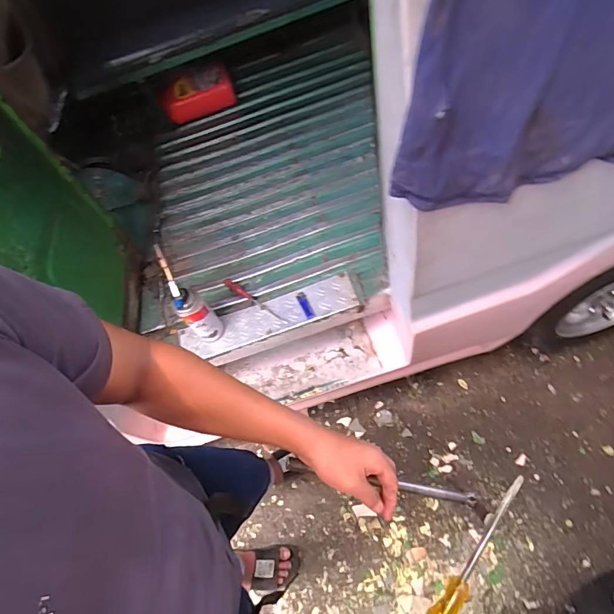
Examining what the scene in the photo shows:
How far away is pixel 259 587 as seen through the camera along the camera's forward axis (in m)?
1.121

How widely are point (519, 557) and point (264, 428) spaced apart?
106.5 cm

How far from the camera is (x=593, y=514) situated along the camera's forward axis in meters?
1.125

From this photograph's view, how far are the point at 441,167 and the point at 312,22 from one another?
1185 millimetres

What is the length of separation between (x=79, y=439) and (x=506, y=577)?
126.5 centimetres

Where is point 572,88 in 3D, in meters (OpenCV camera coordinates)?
(0.296, -0.244, 0.442)

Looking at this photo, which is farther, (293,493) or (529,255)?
(293,493)

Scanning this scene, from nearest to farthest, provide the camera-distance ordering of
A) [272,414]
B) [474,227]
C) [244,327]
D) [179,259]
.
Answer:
1. [272,414]
2. [474,227]
3. [244,327]
4. [179,259]

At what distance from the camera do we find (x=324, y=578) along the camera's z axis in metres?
1.135

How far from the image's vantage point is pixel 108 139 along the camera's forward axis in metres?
1.416

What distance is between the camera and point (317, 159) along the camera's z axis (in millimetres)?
1224

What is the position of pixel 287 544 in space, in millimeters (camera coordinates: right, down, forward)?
(-57, 710, 1186)

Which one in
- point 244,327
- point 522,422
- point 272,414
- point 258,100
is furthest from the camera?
point 258,100

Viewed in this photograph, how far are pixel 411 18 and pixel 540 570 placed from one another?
1323mm

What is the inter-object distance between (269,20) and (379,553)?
1.590 metres

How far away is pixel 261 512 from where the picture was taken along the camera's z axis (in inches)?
48.65

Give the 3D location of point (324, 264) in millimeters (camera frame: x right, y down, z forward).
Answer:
(45, -111, 1035)

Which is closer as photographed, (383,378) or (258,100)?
(383,378)

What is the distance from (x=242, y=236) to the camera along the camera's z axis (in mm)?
1134

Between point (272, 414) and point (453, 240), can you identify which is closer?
point (272, 414)

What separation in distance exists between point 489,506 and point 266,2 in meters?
1.633

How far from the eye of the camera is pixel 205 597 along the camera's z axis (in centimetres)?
32.9

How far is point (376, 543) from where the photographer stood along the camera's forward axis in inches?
45.60
